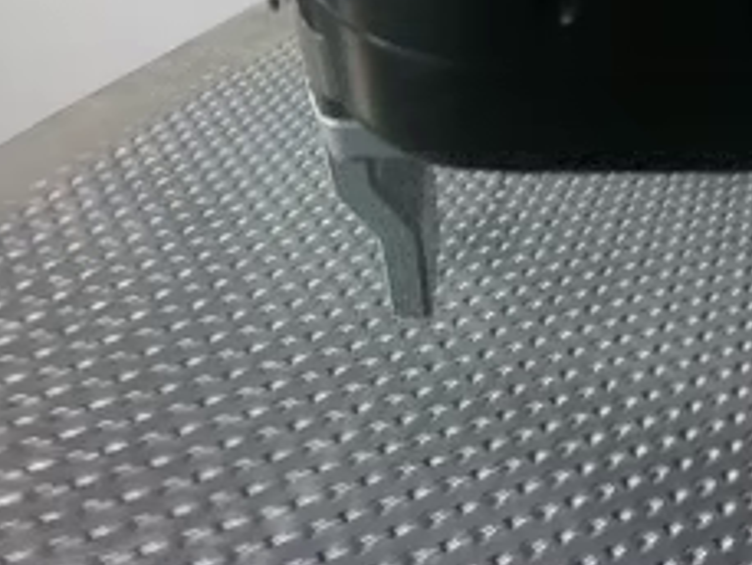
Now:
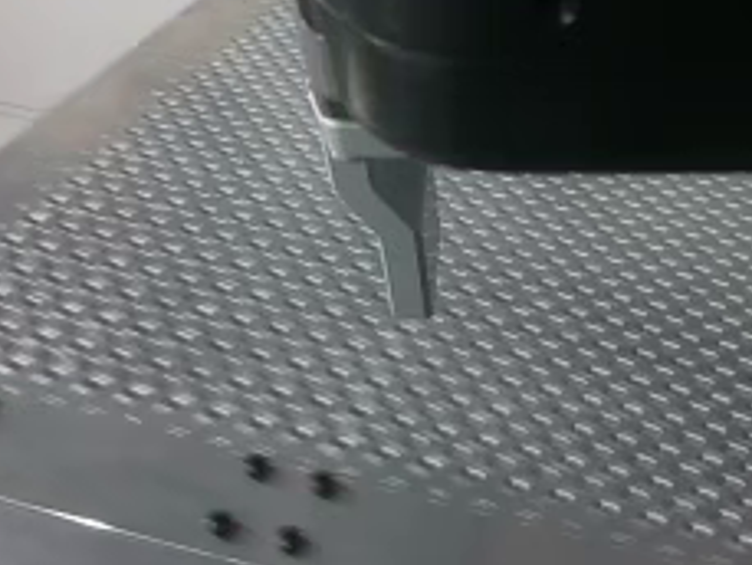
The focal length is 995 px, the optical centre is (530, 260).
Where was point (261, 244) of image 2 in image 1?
[119, 378]
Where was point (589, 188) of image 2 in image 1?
[549, 321]
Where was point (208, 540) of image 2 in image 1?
out of view
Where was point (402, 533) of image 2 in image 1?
out of view
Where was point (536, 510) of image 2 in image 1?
out of view
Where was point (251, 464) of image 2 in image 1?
out of view
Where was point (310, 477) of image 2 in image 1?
out of view
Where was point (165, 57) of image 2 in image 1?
[60, 141]
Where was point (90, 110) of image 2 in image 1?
out of view
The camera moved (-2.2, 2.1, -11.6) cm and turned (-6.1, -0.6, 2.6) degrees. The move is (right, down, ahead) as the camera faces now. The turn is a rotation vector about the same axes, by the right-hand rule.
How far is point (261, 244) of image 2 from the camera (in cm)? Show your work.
In image 1: (119, 378)
Lens distortion: small
Corrected for the turn = (119, 378) rotated by (6.1, 0.6, -2.6) degrees = (138, 289)
Disparity in x = 138 - 261 = -123 px
Pixels from centre = 138 - 530 = -392 px
Depth = (focal length * move right - pixels from centre * move ahead) / disparity = (995 * (-2.2) - (-392) * (-11.6)) / (-123) = (-2189 - 4547.2) / (-123) = -6736.2 / (-123) = 54.8 cm
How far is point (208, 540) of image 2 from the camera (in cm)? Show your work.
In image 1: out of view, so can't triangulate
Depth by eye: about 39.7 cm
